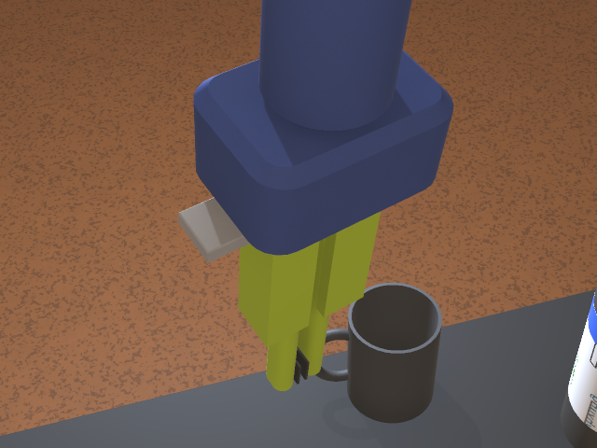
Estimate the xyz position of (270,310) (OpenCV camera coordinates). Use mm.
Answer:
(-10, 32, 345)

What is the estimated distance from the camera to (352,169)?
0.911 ft

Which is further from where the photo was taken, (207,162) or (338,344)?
(338,344)

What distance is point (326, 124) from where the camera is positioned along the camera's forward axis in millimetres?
271

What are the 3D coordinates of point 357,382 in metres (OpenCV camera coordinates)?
(0.052, 0.140, 0.821)

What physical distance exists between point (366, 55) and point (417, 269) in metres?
1.589

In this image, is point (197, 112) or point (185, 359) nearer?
point (197, 112)

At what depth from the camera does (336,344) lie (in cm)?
168.8

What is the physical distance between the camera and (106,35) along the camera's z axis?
247.8 centimetres

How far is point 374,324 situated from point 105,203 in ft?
4.057

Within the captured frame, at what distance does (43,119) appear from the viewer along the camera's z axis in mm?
2213

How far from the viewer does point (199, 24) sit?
2508mm

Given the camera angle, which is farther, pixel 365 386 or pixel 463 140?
pixel 463 140

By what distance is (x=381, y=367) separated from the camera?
2.574 feet

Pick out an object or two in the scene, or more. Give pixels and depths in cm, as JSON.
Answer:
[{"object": "mug", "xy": [384, 371], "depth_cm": 78.7}]

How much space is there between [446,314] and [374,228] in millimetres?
1420

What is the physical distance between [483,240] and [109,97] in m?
0.986

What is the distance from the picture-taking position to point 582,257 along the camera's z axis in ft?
6.019
